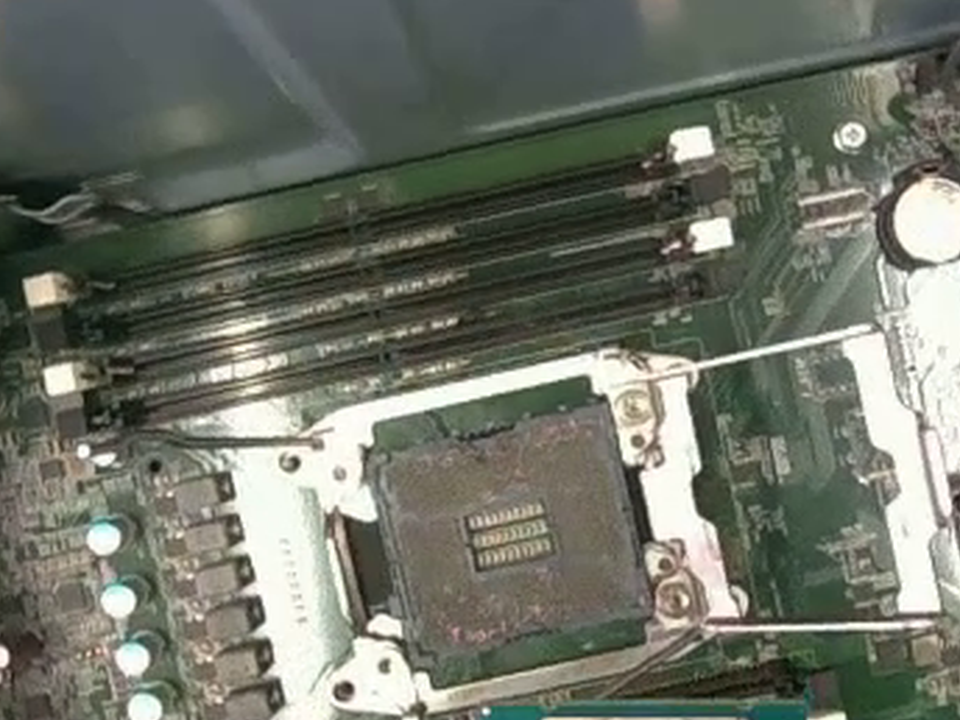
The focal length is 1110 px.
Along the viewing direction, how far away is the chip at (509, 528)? approximately 26.3 cm
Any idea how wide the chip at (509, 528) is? approximately 5.8 cm
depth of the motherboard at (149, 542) approximately 26.5 cm
